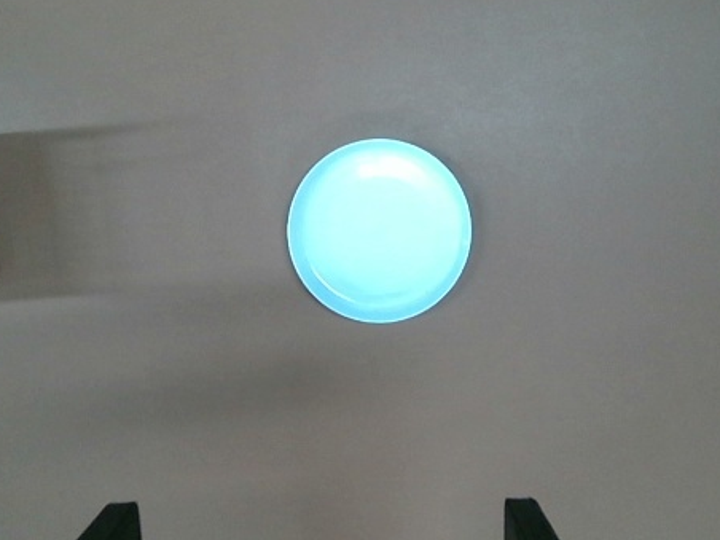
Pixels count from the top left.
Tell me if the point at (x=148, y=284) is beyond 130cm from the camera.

No.

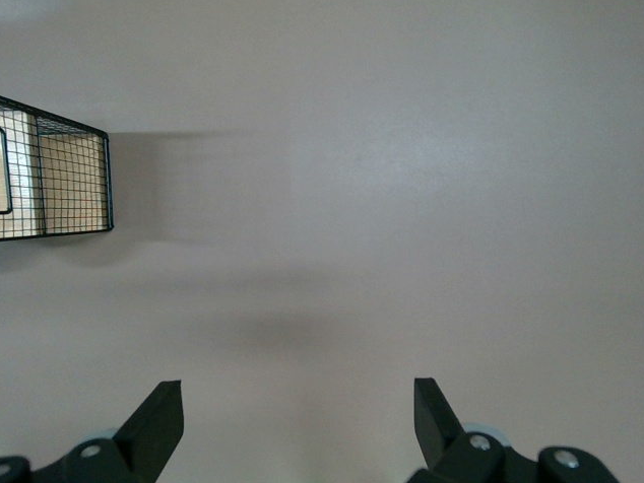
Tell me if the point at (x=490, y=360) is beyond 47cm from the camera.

Yes.

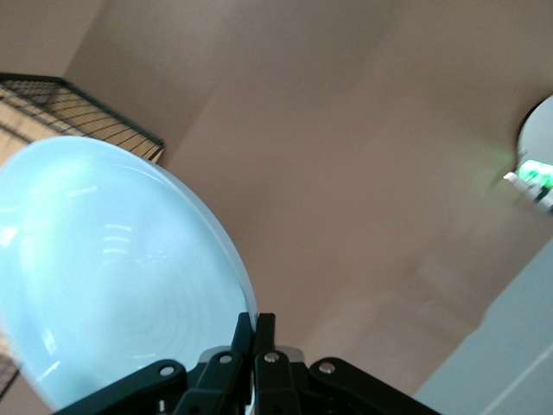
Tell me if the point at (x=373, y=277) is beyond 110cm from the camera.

No.

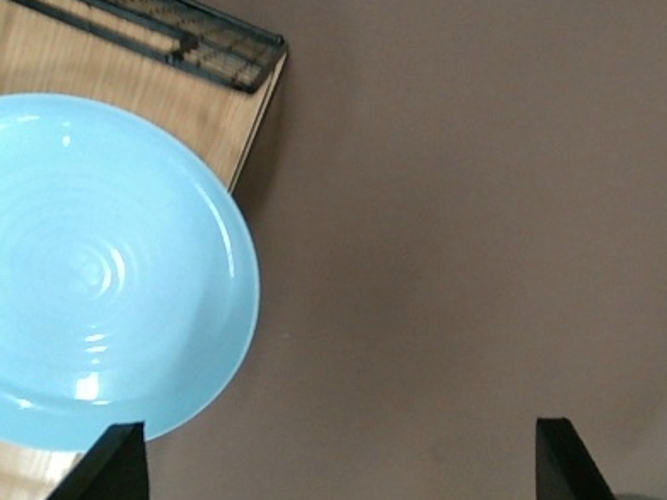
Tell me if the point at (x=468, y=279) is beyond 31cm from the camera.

Yes.

